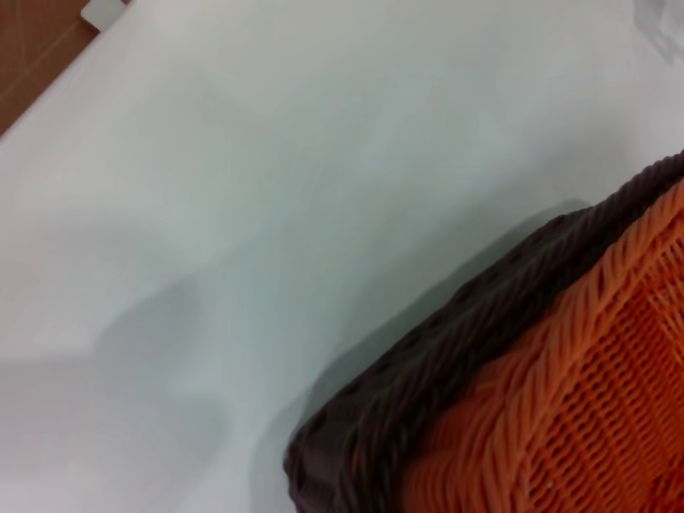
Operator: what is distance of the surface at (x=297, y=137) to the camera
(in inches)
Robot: about 10.9 in
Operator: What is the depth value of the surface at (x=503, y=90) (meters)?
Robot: about 0.347 m
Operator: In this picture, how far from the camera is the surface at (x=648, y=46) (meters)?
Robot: about 0.429 m
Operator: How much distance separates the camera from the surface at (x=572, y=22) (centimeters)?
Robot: about 38.3 cm
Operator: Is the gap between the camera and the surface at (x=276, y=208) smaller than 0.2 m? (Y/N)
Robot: N
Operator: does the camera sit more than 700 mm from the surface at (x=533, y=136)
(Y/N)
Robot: N
